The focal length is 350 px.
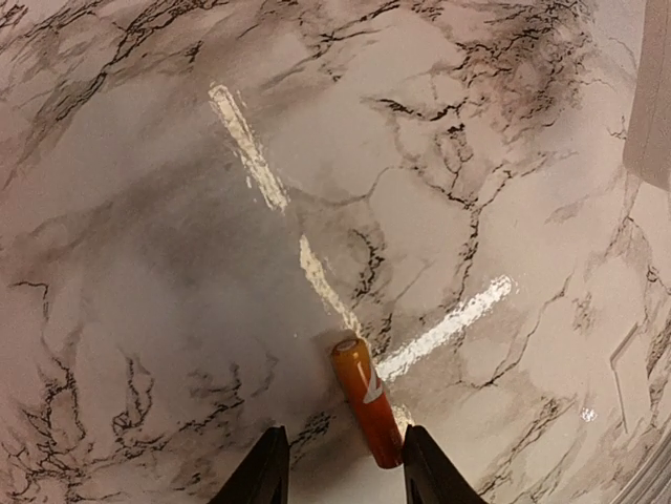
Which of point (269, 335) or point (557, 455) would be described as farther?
point (557, 455)

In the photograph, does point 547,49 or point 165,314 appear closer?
point 165,314

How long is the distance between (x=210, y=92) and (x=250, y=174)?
2.8 centimetres

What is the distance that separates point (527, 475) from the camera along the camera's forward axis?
11.9 cm

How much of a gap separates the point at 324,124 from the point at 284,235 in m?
0.034

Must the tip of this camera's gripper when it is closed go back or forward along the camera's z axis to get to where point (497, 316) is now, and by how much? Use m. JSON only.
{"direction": "forward", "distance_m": 0.017}

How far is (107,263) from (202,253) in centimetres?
2.9

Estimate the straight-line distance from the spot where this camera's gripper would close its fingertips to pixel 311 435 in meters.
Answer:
0.012

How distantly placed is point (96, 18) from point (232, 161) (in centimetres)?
7.5

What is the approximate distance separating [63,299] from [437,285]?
0.114m

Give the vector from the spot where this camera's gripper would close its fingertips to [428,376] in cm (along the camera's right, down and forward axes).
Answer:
(2.6, -1.6, 1.3)

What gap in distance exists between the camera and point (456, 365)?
10.8 centimetres

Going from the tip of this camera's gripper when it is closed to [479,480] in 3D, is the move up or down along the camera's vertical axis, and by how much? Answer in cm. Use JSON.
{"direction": "down", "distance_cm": 3.3}

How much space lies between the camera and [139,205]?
8.7 cm

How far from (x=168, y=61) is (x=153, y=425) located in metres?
0.110

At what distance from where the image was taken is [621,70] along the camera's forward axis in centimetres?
12.4

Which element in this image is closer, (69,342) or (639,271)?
(69,342)

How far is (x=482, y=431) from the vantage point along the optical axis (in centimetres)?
11.2

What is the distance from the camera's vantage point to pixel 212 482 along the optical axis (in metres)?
0.093

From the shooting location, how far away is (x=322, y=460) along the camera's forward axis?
0.329ft

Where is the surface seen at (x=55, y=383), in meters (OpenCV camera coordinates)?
(-0.091, 0.039, 0.082)

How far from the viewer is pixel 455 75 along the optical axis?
10.4 centimetres

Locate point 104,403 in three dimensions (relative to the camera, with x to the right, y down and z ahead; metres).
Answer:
(-0.073, 0.044, 0.086)

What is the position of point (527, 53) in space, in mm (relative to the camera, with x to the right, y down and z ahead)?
(73, -81, 111)

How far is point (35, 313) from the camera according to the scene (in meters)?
0.080
